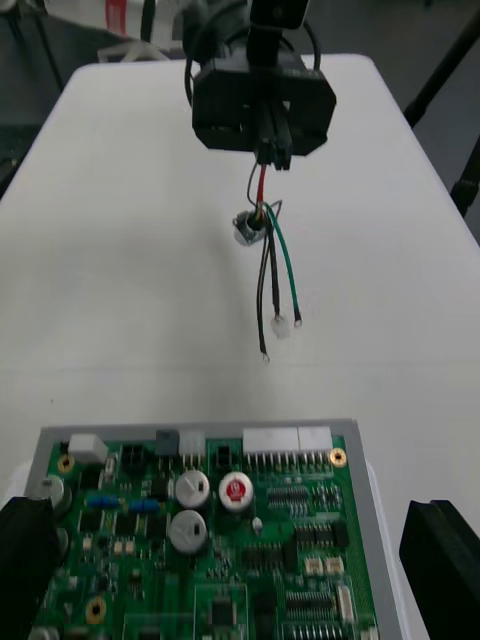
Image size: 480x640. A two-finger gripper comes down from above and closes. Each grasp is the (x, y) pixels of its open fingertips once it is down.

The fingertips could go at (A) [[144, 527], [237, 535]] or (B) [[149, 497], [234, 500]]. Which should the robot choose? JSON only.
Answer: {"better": "A", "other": "blocked"}

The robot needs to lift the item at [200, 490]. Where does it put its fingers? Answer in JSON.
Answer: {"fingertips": [[189, 579], [195, 459]]}

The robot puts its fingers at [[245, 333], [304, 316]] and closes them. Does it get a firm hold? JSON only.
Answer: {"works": false, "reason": "off_balance"}

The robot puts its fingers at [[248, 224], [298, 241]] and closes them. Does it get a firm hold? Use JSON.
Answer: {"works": false, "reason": "slips"}

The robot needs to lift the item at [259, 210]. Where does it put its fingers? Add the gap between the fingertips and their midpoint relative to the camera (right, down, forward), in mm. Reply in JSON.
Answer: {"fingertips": [[227, 236], [292, 221]], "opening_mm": 73, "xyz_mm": [27, -97, 411]}

